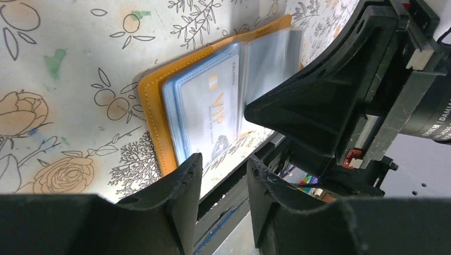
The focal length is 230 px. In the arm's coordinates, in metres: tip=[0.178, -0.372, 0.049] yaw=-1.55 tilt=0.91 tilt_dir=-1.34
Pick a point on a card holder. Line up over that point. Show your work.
Card holder: pixel (151, 84)
Going straight down, the gripper lands at: (192, 140)
Gap right in the image ≈ -0.018 m
Gap up in the image ≈ 0.050 m
Image right, in the arm's axes = (cos(yaw), sin(yaw)) = (cos(-1.55), sin(-1.55)) = (0.021, -1.000)
Image up, in the arm's axes = (-sin(yaw), cos(yaw)) = (1.000, 0.021)
Move = gap right × image right + gap up × image up = -0.018 × (0.021, -1.000) + 0.050 × (1.000, 0.021) = (0.050, 0.019) m
Target = tip + move = (0.178, -0.372) + (0.050, 0.019) = (0.228, -0.353) m
Length of the move = √(0.050² + 0.019²) = 0.053 m
Already lined up (within 0.02 m)? 0.053 ≥ 0.02, so no
